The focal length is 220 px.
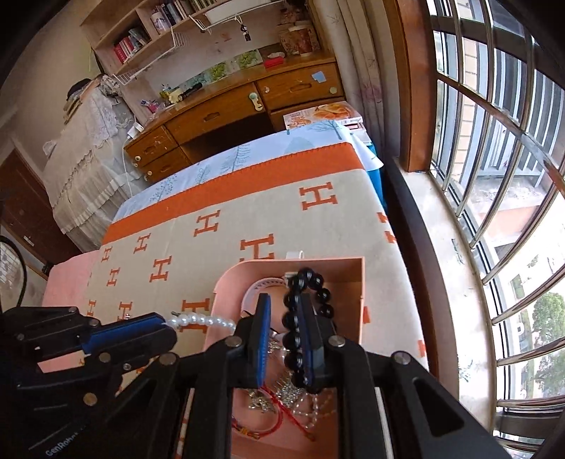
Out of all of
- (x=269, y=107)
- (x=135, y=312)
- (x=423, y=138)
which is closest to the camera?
(x=135, y=312)

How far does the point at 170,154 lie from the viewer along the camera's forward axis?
0.98 metres

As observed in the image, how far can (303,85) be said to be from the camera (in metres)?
0.70

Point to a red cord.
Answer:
[280,406]

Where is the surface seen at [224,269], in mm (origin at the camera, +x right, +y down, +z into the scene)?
(-74, 33, 265)

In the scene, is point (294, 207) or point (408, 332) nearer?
point (408, 332)

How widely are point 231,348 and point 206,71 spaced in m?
1.56

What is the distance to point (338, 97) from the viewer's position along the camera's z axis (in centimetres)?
73.4

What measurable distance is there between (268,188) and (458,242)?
1.941ft

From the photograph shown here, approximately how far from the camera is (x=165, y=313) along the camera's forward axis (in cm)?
25.6

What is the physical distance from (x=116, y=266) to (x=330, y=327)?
0.48 meters

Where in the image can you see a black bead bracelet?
[295, 318]

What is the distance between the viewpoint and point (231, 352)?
0.07 metres

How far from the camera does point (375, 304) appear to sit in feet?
0.60

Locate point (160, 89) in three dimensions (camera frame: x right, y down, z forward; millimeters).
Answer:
(-860, -1075, 1040)

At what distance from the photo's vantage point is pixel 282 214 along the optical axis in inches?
11.17

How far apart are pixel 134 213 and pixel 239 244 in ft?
1.28

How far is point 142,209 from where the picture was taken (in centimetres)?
45.7

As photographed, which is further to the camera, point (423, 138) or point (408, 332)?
point (423, 138)

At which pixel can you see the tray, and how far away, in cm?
[226, 279], 19.9 cm
